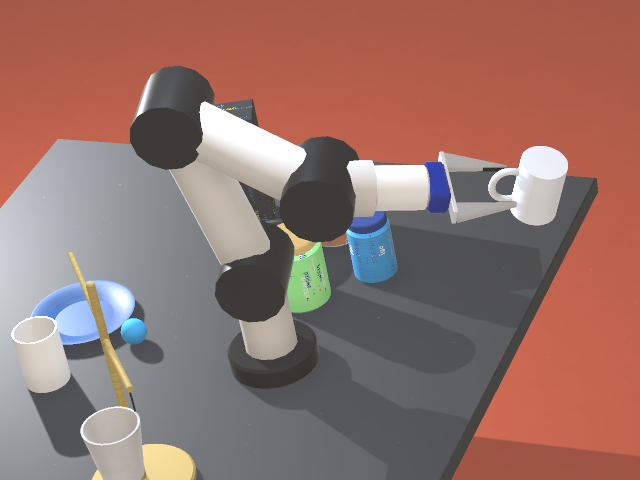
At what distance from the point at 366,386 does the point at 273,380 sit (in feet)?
0.448

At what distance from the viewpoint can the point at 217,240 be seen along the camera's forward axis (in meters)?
3.423

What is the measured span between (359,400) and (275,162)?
0.403 metres

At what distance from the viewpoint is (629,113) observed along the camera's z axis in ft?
17.071

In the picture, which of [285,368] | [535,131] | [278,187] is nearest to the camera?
[278,187]

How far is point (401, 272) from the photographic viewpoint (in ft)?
12.210

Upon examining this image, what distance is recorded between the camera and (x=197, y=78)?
336.4cm

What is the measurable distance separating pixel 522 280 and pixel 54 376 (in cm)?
71.7

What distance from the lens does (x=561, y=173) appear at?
10.890 feet

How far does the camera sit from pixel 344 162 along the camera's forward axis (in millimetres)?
3292

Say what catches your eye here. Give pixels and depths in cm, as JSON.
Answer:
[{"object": "jar", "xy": [372, 248], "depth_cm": 366.5}, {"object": "mug", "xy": [535, 185], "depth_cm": 331.9}]

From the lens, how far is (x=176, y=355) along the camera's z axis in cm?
364.1

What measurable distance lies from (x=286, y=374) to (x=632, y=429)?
102.3 centimetres

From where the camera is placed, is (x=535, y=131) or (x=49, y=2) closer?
(x=535, y=131)

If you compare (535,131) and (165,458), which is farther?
(535,131)

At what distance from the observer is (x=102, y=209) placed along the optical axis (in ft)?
13.185

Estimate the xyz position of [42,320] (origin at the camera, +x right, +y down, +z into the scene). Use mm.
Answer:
(-416, 121, 3624)

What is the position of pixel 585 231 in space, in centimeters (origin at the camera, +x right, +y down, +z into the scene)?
(53.4, -1.7, 486.4)
